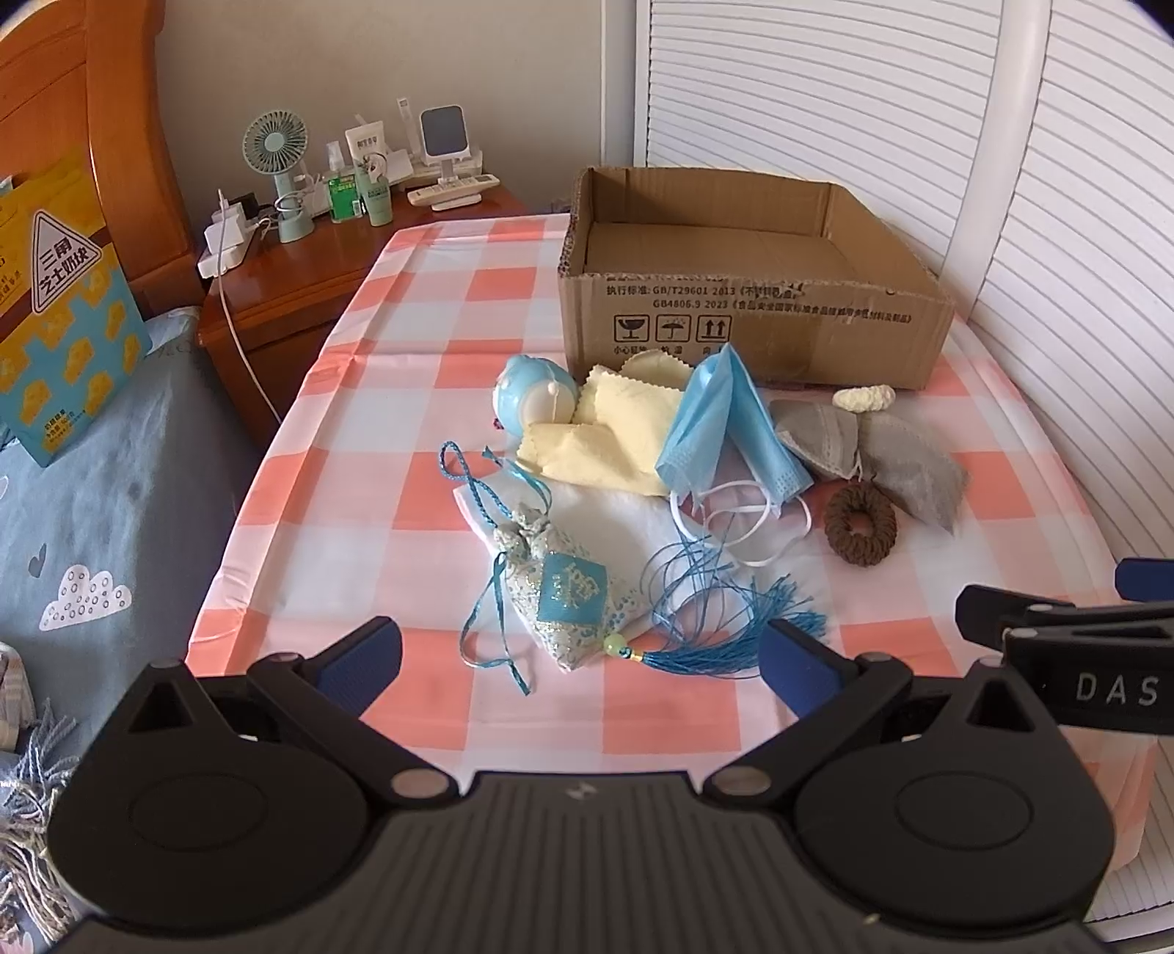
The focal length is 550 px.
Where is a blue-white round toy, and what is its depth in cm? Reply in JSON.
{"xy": [532, 392], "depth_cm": 28.2}
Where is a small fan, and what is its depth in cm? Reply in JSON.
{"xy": [275, 137], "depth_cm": 58.1}
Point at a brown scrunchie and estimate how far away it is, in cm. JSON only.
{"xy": [858, 498], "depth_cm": 26.4}
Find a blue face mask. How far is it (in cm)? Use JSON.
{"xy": [719, 402], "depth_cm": 25.3}
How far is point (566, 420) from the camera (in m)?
0.296
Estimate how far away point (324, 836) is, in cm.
4.6
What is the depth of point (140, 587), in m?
0.359
